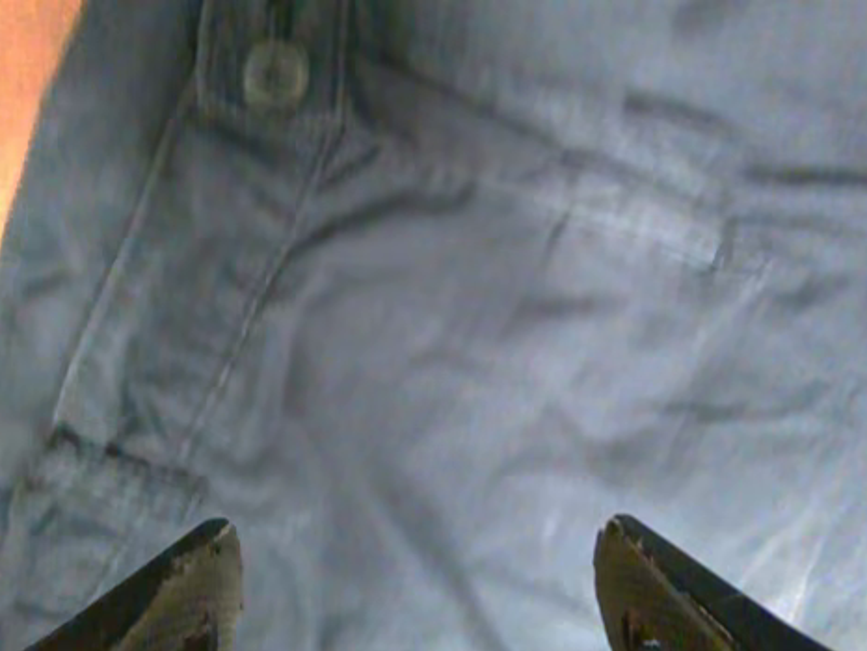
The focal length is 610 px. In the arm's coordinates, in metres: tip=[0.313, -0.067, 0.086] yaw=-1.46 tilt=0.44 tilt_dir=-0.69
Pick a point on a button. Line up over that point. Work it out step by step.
Button: at (276, 64)
Going straight down, the gripper lands at: (315, 395)
Offset right in the picture ≈ -0.010 m
Offset up in the picture ≈ 0.096 m
Picture right, in the arm's axes = (cos(yaw), sin(yaw)) = (cos(-1.46), sin(-1.46)) = (0.111, -0.994)
Picture up, in the arm's axes = (-sin(yaw), cos(yaw)) = (0.994, 0.111)
Move = offset right × picture right + offset up × picture up = -0.010 × (0.111, -0.994) + 0.096 × (0.994, 0.111) = (0.094, 0.021) m
New position = tip + move = (0.313, -0.067) + (0.094, 0.021) = (0.407, -0.046) m
Length of the move = √(0.094² + 0.021²) = 0.096 m
Lined up already (within 0.02 m)? 0.096 ≥ 0.02, so no
